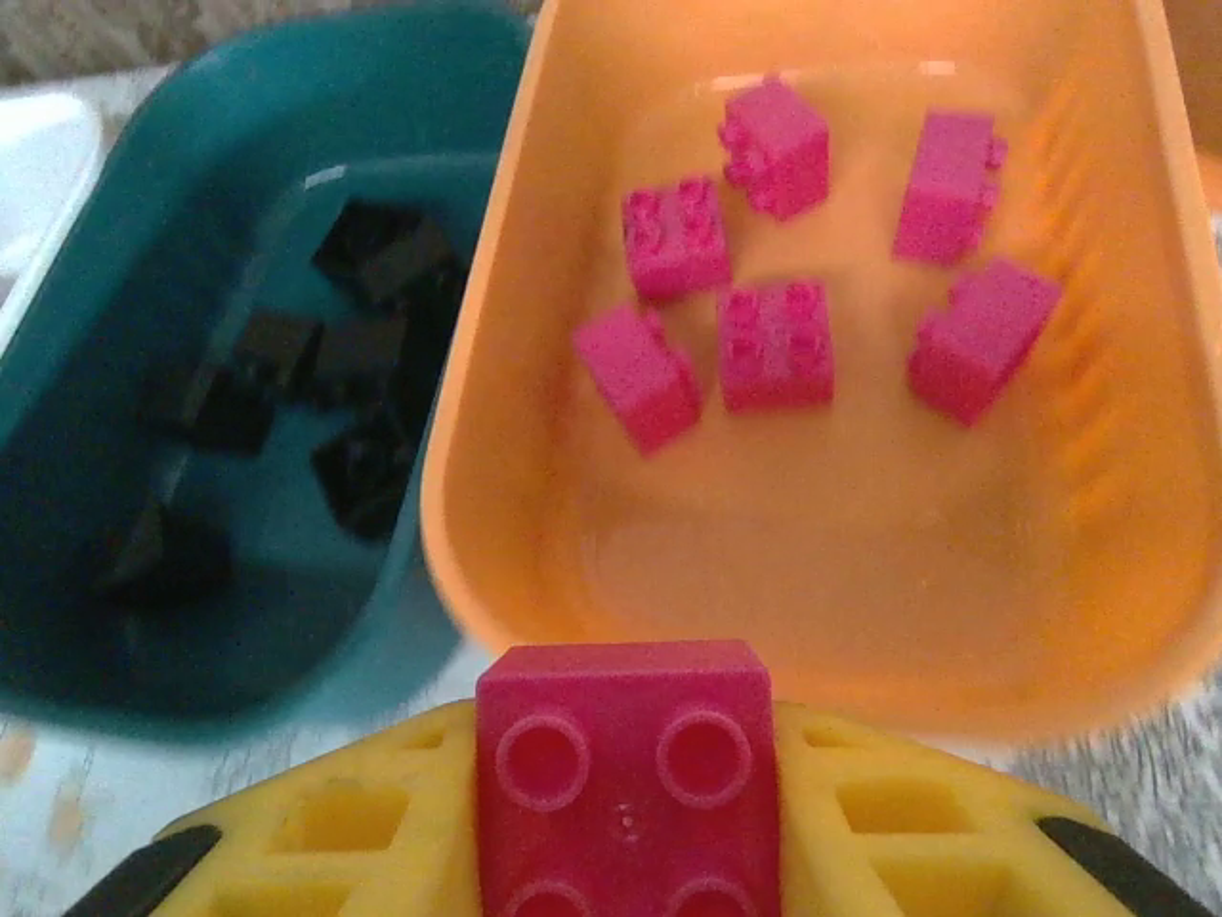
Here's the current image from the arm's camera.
Please work out how wide the magenta-pink brick at (x=774, y=333) is. Write numbers in words. Answer: thirty-one millimetres
the depth at the magenta-pink brick at (x=774, y=333)? Write numbers in words. Answer: two hundred fifteen millimetres
I'm trying to figure out if the orange tub at (x=1003, y=577) or the pink brick at (x=625, y=759) is closer to the camera. Which? Answer: the pink brick
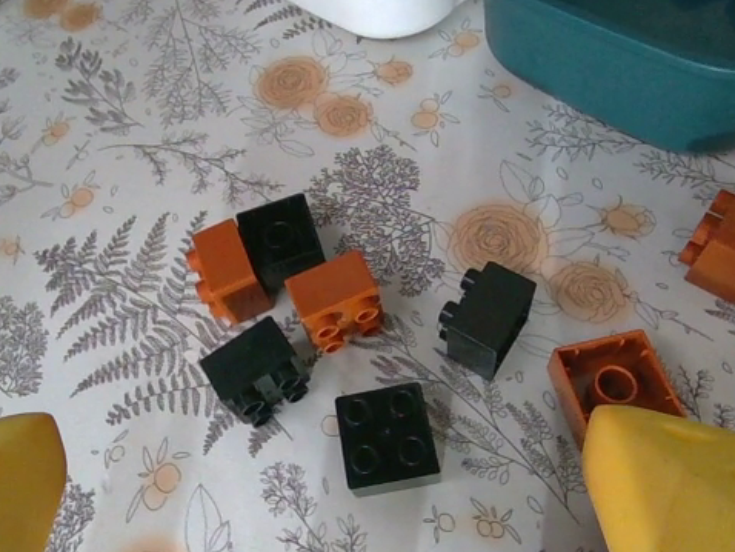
Please work out how wide the studs-up black lego at (x=385, y=431) is. Write numbers in words. Answer: thirty millimetres
the depth at the studs-up black lego at (x=385, y=431)? Write numbers in words. Answer: two hundred five millimetres
